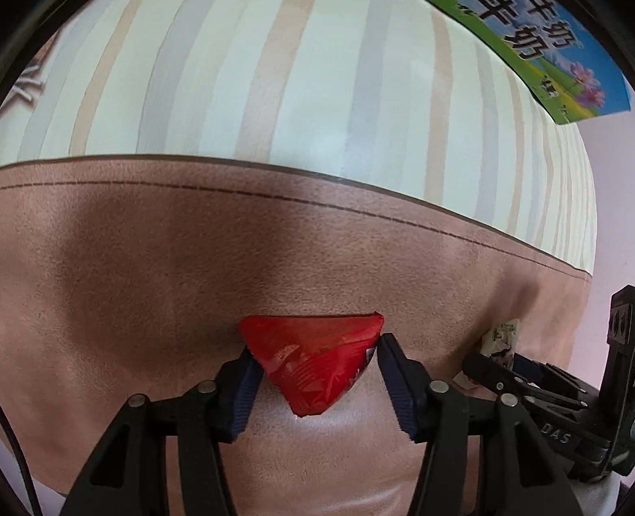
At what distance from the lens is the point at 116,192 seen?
82 millimetres

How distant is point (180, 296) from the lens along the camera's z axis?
0.103m

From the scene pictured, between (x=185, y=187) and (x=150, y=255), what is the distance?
0.114 ft

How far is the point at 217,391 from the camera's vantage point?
0.070 metres

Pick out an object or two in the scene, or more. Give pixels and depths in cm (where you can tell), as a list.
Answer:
- mat [155,280]: 9.8 cm
- red snack packet [314,361]: 8.9 cm
- blue-and-green carton [563,56]

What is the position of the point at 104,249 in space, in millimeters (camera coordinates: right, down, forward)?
(-100, -6, 86)

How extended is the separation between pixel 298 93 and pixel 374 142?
0.039 m

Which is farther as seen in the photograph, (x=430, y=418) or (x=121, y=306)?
(x=121, y=306)

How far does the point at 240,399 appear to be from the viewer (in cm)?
7.4

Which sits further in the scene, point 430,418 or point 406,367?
point 406,367

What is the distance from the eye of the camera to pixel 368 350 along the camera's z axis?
105mm

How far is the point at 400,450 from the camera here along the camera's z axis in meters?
0.184

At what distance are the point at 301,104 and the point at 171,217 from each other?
0.071 metres

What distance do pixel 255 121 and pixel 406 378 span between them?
0.371 feet

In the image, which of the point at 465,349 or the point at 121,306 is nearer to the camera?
the point at 121,306

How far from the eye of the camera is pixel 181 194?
0.300ft

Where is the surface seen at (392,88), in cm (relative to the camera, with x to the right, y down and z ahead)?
(3.5, -8.2, 9.5)

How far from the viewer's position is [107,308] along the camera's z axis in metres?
0.092
